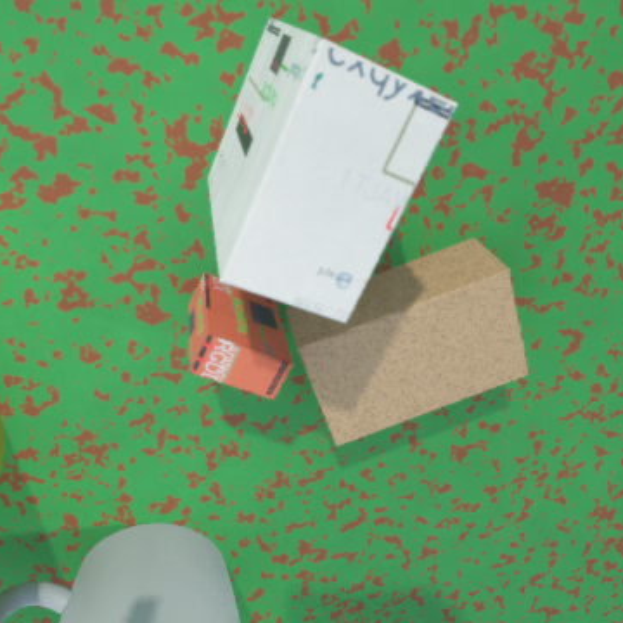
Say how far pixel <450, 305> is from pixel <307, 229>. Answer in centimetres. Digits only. 10.4
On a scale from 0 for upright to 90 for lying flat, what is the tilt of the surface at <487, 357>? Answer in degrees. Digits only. 90
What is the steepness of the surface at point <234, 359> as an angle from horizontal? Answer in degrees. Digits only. 0
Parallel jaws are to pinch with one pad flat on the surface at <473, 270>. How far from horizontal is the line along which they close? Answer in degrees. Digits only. 0
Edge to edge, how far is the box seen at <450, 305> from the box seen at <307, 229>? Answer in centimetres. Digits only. 3.9
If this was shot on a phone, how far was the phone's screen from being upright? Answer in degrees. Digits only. 61
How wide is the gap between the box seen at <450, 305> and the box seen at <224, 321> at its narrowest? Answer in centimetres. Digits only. 0.6
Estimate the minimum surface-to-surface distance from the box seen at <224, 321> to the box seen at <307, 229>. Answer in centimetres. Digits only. 3.6
